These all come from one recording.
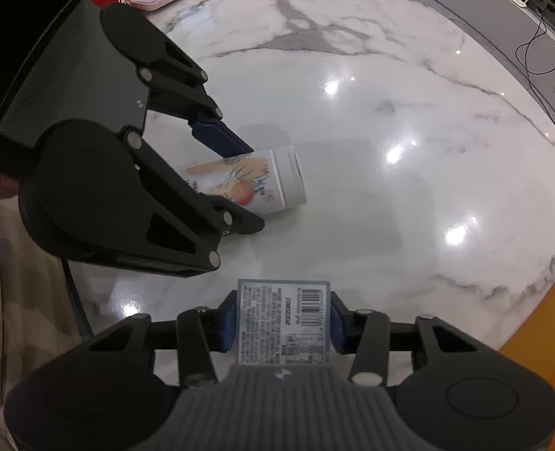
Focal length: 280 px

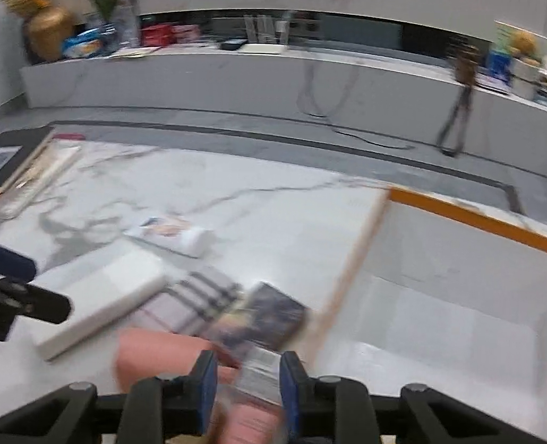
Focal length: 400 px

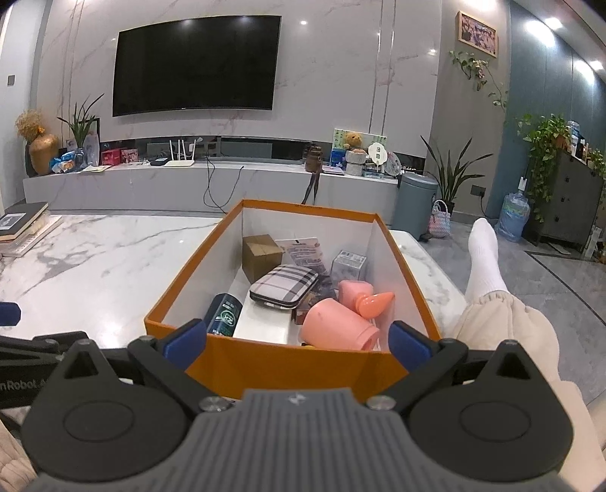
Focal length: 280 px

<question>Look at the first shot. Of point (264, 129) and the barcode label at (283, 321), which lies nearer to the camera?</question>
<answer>The barcode label at (283, 321)</answer>
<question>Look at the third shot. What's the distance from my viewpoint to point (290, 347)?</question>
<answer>17.1 centimetres</answer>
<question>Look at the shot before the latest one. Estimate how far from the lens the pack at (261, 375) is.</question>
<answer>27.5 centimetres</answer>
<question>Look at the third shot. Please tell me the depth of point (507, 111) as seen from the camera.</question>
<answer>169.4 centimetres</answer>
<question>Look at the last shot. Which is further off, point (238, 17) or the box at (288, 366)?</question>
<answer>Point (238, 17)</answer>
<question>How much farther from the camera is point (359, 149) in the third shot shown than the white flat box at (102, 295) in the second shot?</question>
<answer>144.4 centimetres</answer>
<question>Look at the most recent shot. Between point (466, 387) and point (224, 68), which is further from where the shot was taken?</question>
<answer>Point (224, 68)</answer>
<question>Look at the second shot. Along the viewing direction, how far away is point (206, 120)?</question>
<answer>180.7 centimetres</answer>
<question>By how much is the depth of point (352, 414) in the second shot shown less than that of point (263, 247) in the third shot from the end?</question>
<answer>11.3 centimetres</answer>
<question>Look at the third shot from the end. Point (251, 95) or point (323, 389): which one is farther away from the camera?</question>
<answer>Point (251, 95)</answer>
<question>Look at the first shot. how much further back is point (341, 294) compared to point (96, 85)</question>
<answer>10.0 centimetres</answer>
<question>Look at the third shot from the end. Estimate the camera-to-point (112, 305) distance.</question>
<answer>17.2 centimetres</answer>
